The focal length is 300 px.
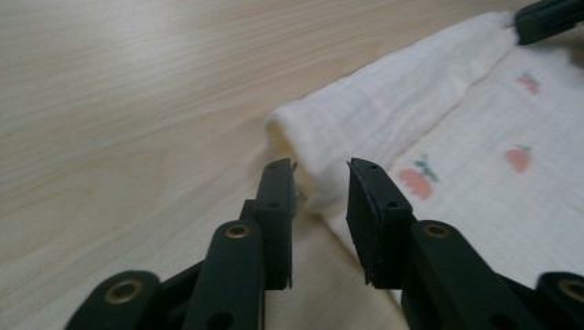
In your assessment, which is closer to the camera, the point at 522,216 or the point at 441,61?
the point at 522,216

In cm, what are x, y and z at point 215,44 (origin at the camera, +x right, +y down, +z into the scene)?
(-4.5, -7.1, 17.4)

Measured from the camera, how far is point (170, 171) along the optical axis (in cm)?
12.7

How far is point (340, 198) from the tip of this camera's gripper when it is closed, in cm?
1.2

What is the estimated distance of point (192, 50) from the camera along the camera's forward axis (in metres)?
0.168

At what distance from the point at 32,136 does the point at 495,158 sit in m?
0.235

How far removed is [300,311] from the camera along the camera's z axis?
11.2 cm

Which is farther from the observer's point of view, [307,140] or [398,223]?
[307,140]

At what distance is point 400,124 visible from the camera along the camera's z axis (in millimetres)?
166

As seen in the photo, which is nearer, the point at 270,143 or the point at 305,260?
the point at 305,260

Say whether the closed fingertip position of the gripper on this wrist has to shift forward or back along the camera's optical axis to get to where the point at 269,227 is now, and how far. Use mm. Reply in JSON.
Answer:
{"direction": "back", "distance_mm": 39}

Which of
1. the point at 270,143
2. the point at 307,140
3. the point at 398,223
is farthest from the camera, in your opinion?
the point at 270,143

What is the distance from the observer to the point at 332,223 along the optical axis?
0.123 m

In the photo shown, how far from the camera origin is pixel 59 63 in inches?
5.63

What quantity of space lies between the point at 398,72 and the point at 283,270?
149mm

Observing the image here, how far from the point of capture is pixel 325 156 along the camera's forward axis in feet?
0.371

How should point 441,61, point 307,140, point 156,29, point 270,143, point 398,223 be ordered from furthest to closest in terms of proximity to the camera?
1. point 441,61
2. point 156,29
3. point 270,143
4. point 307,140
5. point 398,223

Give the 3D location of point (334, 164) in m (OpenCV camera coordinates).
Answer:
(0.016, 0.000, 0.114)

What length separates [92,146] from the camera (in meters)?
0.125

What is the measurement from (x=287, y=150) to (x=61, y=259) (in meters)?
0.088

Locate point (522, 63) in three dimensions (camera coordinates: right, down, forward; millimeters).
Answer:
(189, -83, 243)

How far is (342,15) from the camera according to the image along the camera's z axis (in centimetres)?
22.3

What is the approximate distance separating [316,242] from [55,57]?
153 mm

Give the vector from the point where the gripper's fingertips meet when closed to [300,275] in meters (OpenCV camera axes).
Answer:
(-0.006, 0.036, 0.005)

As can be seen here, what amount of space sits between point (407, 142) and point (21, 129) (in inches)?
7.10

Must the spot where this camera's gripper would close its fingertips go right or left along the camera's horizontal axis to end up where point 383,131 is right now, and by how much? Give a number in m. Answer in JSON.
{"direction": "right", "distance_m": 0.036}

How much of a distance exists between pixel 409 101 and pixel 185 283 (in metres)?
0.158
